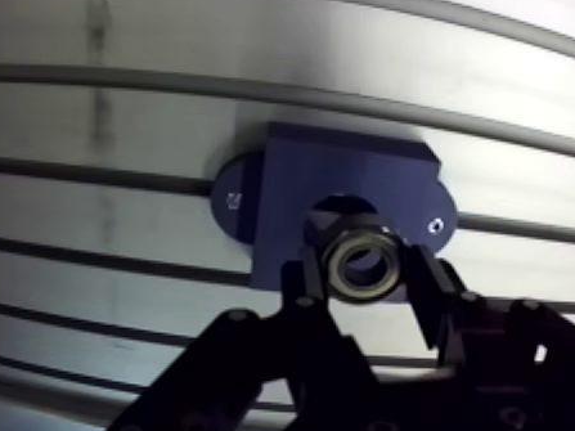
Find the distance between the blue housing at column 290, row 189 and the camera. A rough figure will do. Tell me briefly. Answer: 8 inches, roughly.
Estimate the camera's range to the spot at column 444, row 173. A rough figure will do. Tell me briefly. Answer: Estimated at 9 inches.
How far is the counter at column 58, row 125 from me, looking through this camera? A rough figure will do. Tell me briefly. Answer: Maybe 9 inches.
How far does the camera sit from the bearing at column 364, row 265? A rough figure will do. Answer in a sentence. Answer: I'd estimate 7 inches.
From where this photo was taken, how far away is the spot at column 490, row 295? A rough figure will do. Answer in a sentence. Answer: The depth is 10 inches.
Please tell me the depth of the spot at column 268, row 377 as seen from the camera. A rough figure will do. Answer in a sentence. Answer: The spot at column 268, row 377 sits about 5 inches away.
